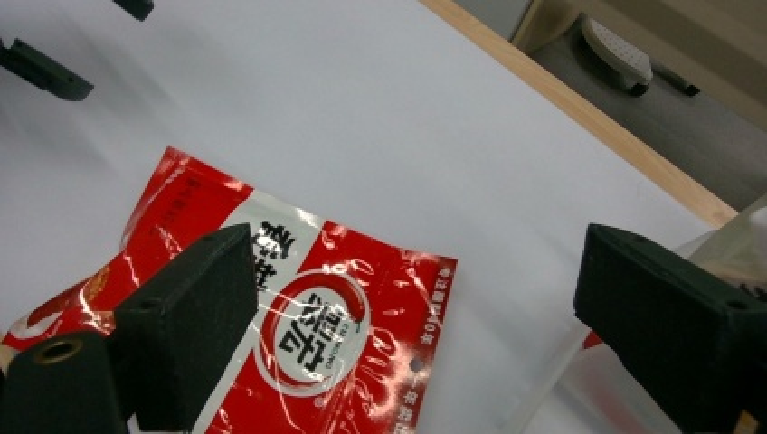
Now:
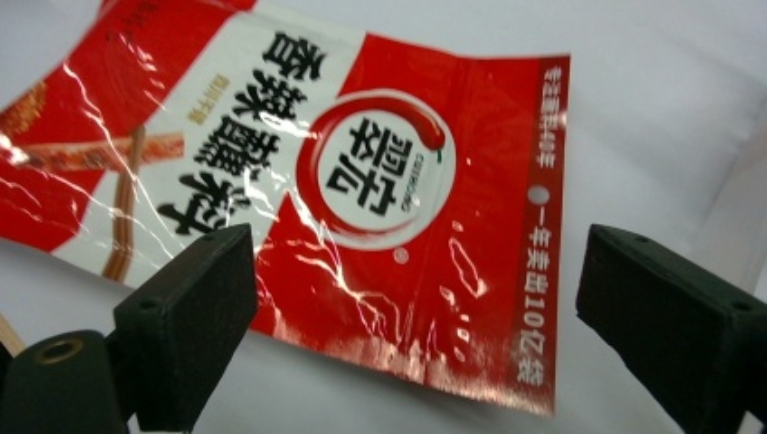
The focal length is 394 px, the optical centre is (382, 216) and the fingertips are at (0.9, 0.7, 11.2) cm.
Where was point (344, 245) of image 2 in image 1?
[283, 391]
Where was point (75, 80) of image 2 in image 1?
[127, 265]
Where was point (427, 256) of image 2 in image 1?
[335, 404]
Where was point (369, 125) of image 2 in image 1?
[315, 298]
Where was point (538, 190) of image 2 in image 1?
[416, 361]
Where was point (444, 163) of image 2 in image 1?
[360, 333]
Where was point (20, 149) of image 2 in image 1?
[93, 313]
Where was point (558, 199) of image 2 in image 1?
[428, 369]
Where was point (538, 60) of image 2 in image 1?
[437, 259]
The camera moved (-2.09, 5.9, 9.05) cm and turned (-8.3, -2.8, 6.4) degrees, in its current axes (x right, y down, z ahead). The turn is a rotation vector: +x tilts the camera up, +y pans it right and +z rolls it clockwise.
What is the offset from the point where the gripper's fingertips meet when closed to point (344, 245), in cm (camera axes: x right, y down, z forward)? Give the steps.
Same point in image 1: (283, 391)
Lens distortion: small
Corrected for the turn = (283, 391) rotated by (8.3, 2.8, -6.4) degrees = (324, 333)
Disparity in y = 333 - 245 = 88 px
Pixels from centre = 333 - 216 = 117 px
Depth = (focal length * move down - pixels from centre * move ahead) / disparity = (394 * 5.9 - 117 * 9.05) / 88 = (2324.6 - 1058.85) / 88 = 1265.75 / 88 = 14.4 cm
Right of the camera = (x - centre x) * depth / focal length = (344 - 382) * 14.4 / 394 = -1.4 cm
Down from the camera = (y - centre y) * depth / focal length = (245 - 216) * 14.4 / 394 = 1.1 cm
Offset = (right, down, depth) - fingertips = (-1.4, 1.1, 14.4) - (0.9, 0.7, 11.2) = (-2.3, 0.4, 3.2) cm
Between the fingers? no
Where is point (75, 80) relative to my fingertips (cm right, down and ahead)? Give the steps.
Same point in image 1: (127, 265)
Lens distortion: small
Corrected for the turn = (127, 265) rotated by (8.3, 2.8, -6.4) degrees = (160, 233)
Disparity in y = 233 - 80 = 153 px
Pixels from centre = 233 - 216 = 17 px
Depth = (focal length * move down - pixels from centre * move ahead) / disparity = (394 * 5.9 - 17 * 9.05) / 153 = (2324.6 - 153.85) / 153 = 2170.75 / 153 = 14.2 cm
Right of the camera: about -11.2 cm
Down from the camera: about -5.0 cm
Offset = (right, down, depth) - fingertips = (-11.2, -5.0, 14.2) - (0.9, 0.7, 11.2) = (-12.1, -5.7, 3.0) cm
Between the fingers? no
